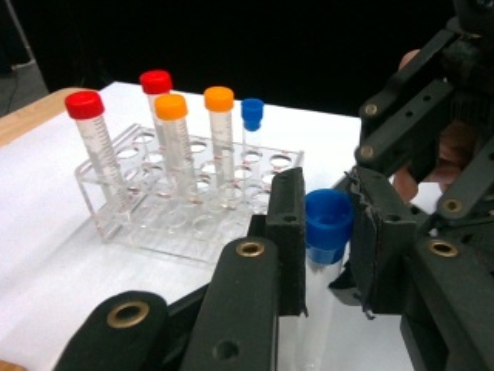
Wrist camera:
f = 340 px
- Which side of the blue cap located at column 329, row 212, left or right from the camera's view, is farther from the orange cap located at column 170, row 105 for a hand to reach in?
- Right
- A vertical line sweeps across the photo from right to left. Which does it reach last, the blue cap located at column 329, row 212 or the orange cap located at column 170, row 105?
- The orange cap
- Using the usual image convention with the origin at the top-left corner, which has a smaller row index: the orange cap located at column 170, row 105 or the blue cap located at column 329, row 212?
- The orange cap
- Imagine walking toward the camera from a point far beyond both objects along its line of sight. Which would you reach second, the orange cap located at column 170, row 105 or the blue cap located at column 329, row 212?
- The blue cap
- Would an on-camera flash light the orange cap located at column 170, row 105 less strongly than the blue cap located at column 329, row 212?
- Yes
